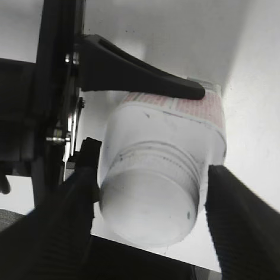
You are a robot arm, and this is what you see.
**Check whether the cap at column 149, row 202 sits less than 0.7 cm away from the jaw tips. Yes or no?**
no

